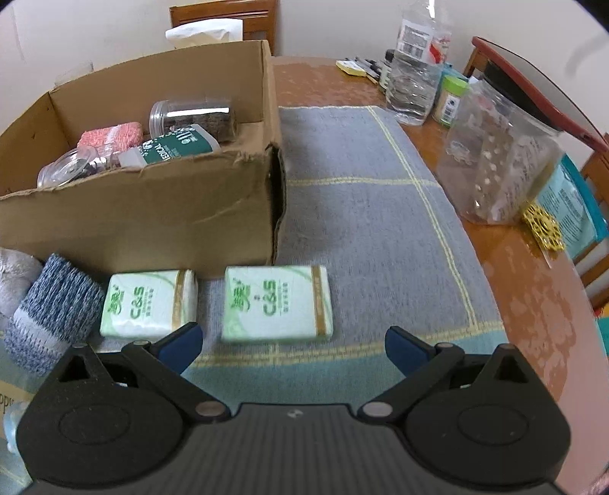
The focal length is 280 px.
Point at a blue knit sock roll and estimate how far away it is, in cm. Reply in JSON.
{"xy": [60, 310], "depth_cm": 12.9}
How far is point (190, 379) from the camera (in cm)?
15.2
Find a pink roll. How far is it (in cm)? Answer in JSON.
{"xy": [125, 136], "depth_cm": 24.2}
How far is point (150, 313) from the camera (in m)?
0.154
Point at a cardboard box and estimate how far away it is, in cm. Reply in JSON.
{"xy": [206, 213], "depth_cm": 12.9}
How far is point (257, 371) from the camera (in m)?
0.159
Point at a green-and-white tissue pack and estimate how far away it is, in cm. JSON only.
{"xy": [269, 303], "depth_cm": 16.2}
